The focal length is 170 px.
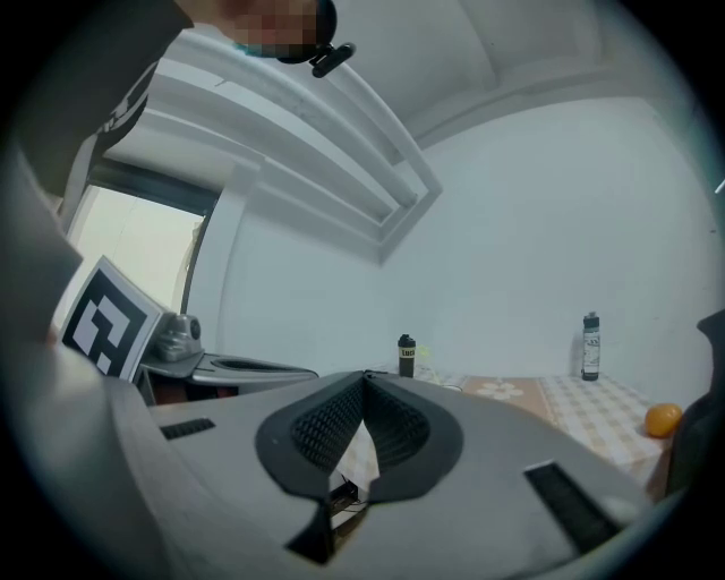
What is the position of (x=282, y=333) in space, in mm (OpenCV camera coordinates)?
(-352, 197, 691)

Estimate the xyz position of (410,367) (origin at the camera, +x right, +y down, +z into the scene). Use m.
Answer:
(0.223, 0.377, 0.755)

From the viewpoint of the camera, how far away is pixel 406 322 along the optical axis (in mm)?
1027

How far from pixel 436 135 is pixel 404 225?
3.316ft

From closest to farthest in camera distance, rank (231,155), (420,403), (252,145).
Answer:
1. (420,403)
2. (231,155)
3. (252,145)

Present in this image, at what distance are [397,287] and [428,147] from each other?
3.807ft

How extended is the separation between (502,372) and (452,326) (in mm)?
332

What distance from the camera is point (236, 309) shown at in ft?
1.888

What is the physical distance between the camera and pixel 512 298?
0.648 metres

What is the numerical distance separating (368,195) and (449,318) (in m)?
0.965

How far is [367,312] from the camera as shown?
3.517ft

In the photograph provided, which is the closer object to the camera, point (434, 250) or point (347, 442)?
point (347, 442)

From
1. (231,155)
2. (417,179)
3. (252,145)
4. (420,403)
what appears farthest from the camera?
(417,179)

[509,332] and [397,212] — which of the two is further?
[397,212]

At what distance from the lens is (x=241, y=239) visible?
2.052 ft

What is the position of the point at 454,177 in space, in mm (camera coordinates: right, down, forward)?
(597, -728, 927)

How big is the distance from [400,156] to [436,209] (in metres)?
0.750

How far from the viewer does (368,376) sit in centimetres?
10.2

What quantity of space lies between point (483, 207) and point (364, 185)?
0.750 metres

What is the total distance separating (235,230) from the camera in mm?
535

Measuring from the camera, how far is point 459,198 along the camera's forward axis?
0.896 metres

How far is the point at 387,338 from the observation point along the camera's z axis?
3.604 feet

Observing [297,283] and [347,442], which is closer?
[347,442]
